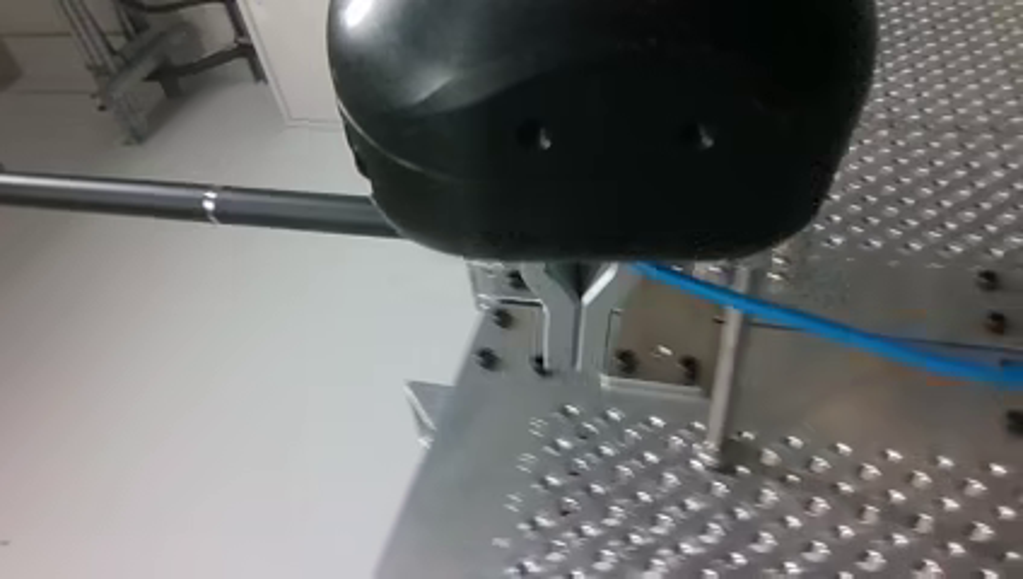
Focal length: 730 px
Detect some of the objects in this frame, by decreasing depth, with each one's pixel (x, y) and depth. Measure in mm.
1. grey metal frame: [148, 49], 1989 mm
2. black metal pole: [326, 213], 543 mm
3. thin metal rod: [722, 399], 294 mm

